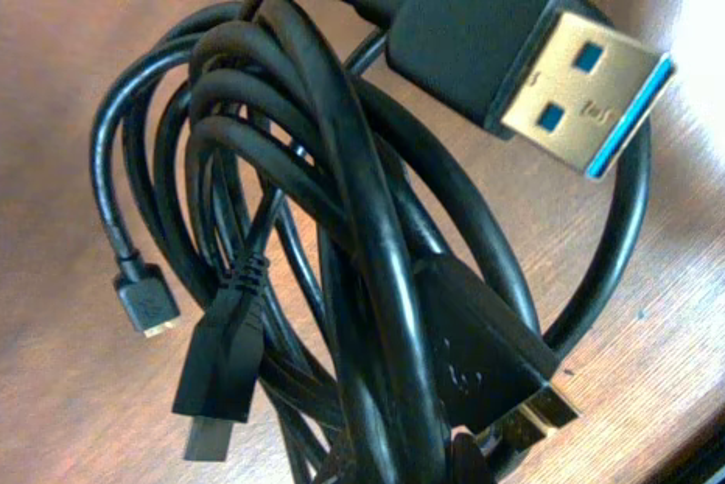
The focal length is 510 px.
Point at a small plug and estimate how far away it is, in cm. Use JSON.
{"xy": [220, 374], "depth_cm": 12.0}
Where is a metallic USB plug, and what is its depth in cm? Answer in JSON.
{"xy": [596, 78], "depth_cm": 9.0}
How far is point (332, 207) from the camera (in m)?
0.08
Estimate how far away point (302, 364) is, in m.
0.14
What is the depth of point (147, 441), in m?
0.27
